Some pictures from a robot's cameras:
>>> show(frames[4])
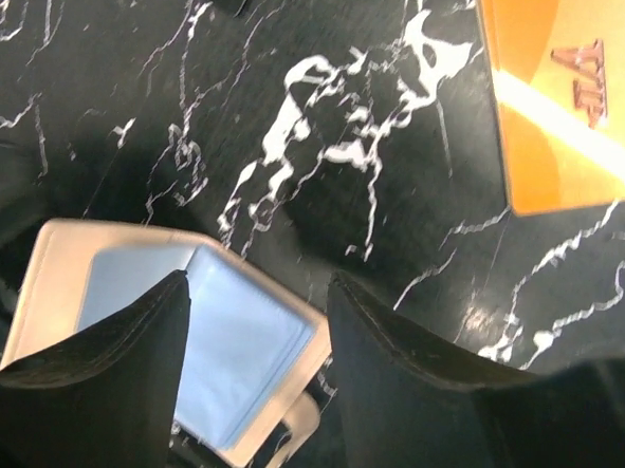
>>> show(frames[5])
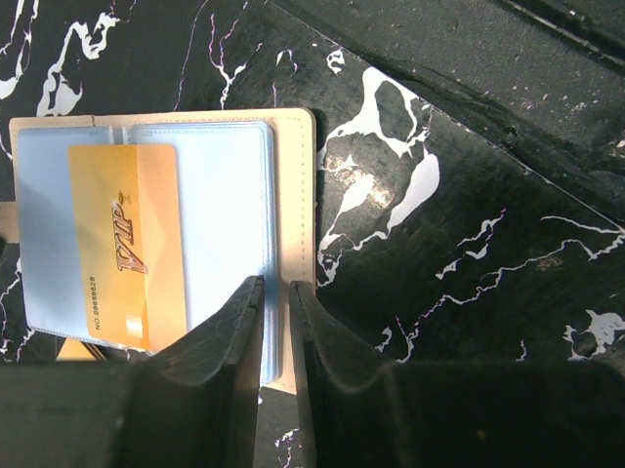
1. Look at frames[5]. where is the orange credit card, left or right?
left
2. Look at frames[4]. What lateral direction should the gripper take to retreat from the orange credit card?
left
